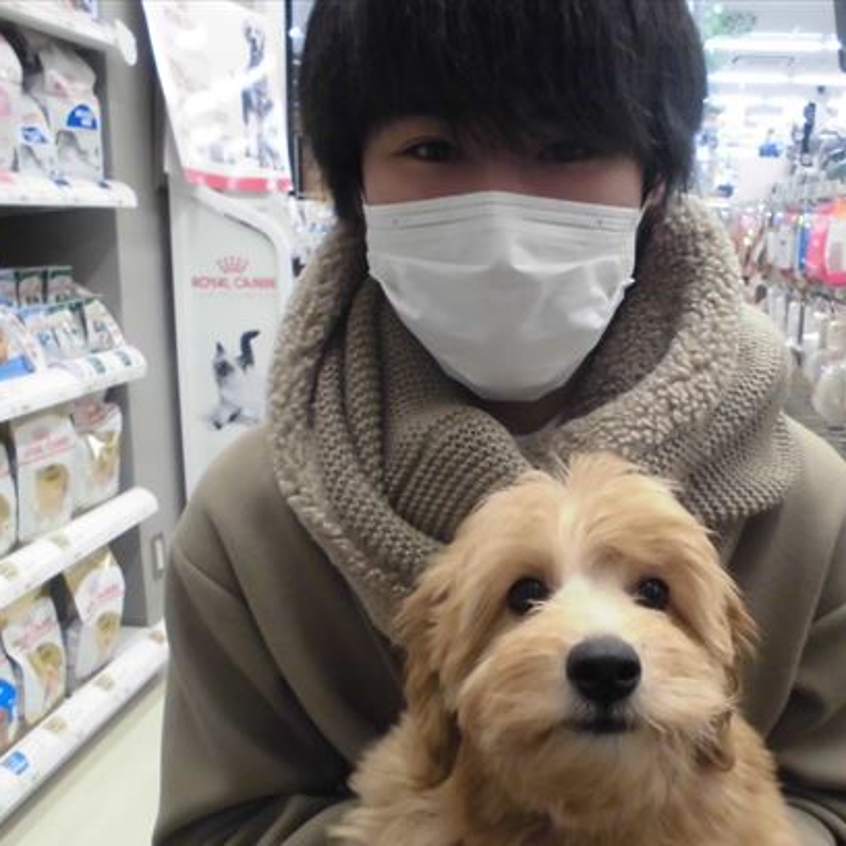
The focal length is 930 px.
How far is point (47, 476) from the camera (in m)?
2.038
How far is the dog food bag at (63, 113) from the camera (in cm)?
214.5
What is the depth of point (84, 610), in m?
2.300
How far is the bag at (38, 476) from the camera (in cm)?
208.1
